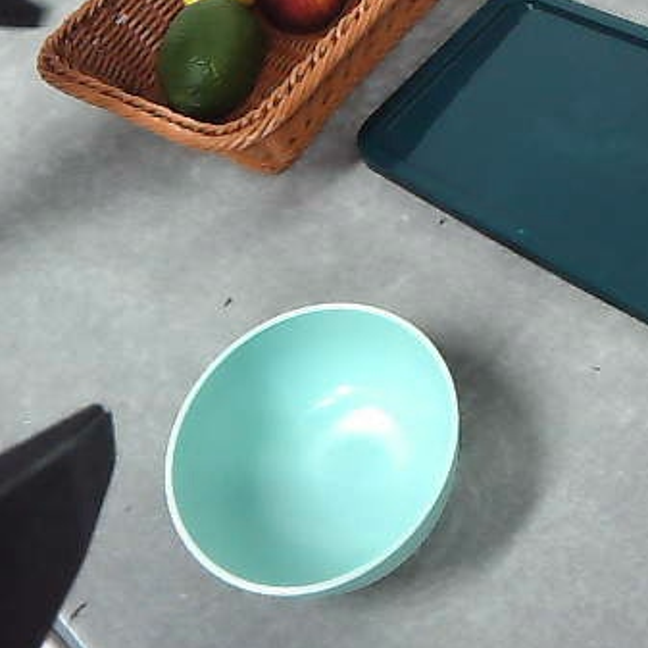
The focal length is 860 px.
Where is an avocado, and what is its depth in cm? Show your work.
Location: (212, 50)
Endpoints: (164, 38), (257, 75)
Size in the image = sqrt((257 - 164)^2 + (75 - 38)^2) = 100 px
Physical size: about 5.6 cm
Depth = focal length * physical size / size in the image = 860 * 5.6 / 100 = 48.2 cm
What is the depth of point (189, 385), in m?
0.437
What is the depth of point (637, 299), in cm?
40.2
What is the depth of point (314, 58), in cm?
46.7
